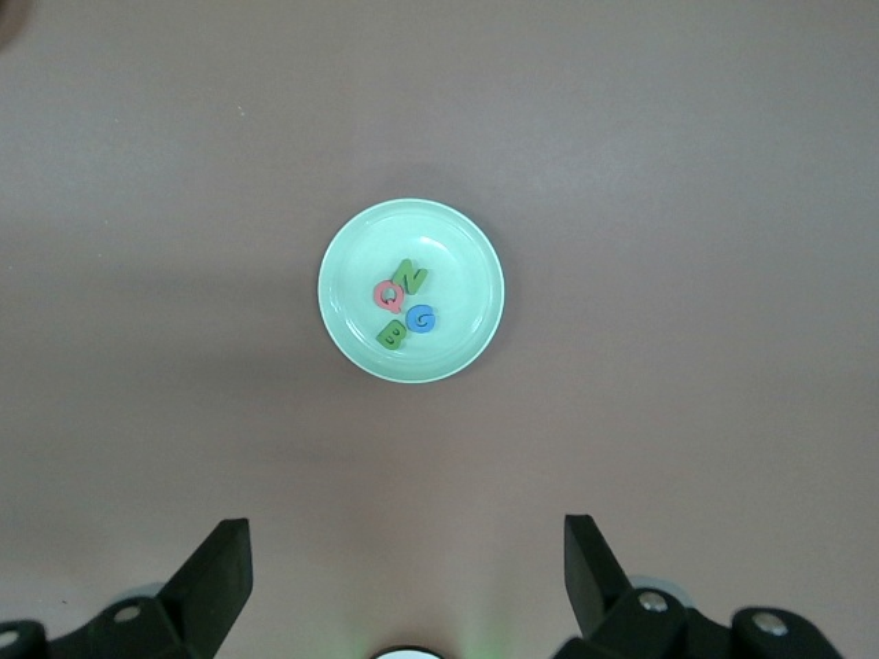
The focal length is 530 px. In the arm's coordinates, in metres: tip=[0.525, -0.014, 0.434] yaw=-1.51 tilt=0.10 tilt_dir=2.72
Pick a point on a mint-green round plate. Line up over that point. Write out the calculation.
Mint-green round plate: pixel (422, 232)
Going straight down, the gripper lands at: (447, 305)
Error right in the picture ~ -0.026 m
Error up in the picture ~ 0.080 m
Picture right, in the arm's axes = (cos(yaw), sin(yaw)) = (cos(-1.51), sin(-1.51)) = (0.061, -0.998)
Picture up, in the arm's axes = (-sin(yaw), cos(yaw)) = (0.998, 0.061)
Move = error right * picture right + error up * picture up = -0.026 * (0.061, -0.998) + 0.080 * (0.998, 0.061) = (0.078, 0.031) m
New position = tip + move = (0.525, -0.014) + (0.078, 0.031) = (0.603, 0.017) m
Distance to move = sqrt(0.078**2 + 0.031**2) = 0.084 m
Lined up before moving (within 0.02 m)? 0.084 >= 0.02, so no
